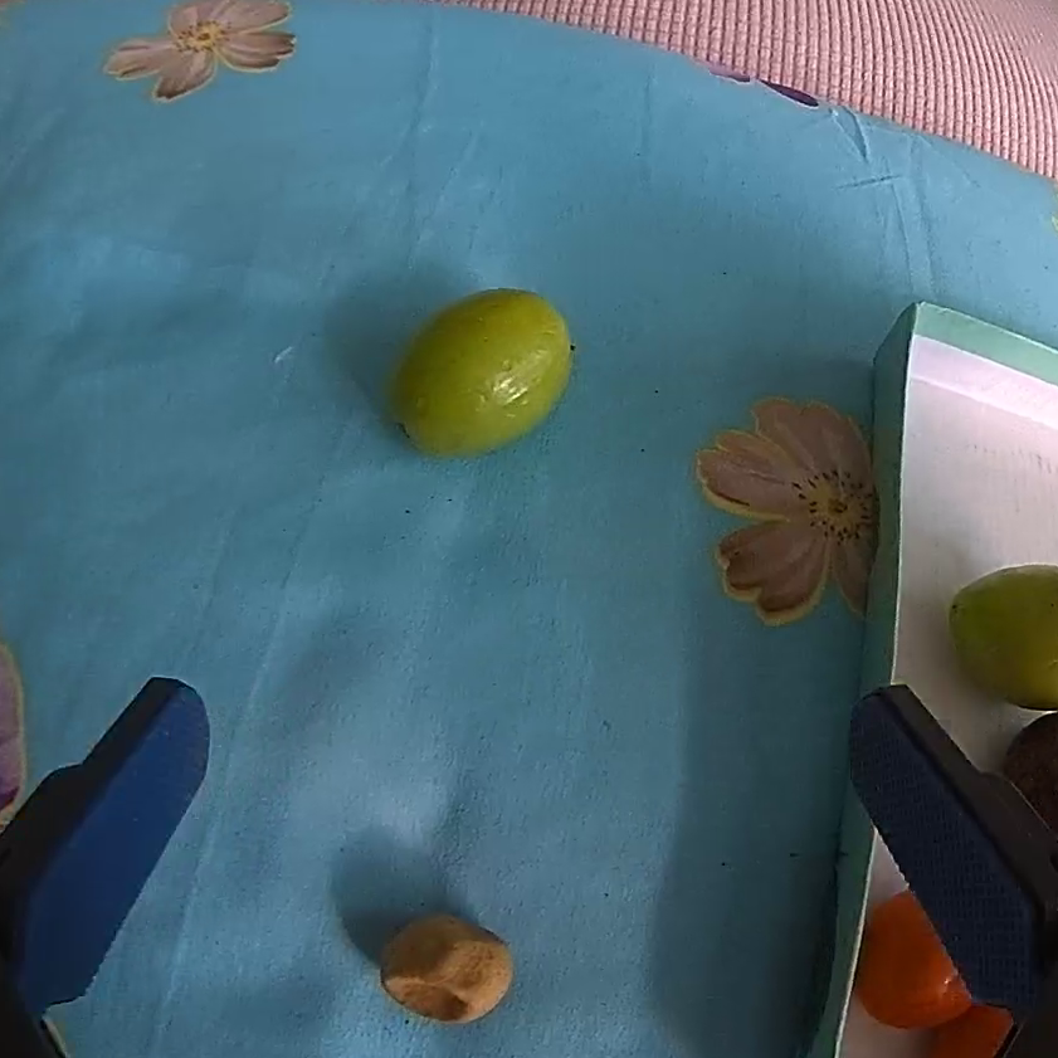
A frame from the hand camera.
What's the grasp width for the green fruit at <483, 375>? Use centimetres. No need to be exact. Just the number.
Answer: 5
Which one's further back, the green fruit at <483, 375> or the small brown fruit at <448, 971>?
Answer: green fruit
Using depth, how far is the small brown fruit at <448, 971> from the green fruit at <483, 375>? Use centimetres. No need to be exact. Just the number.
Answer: 14
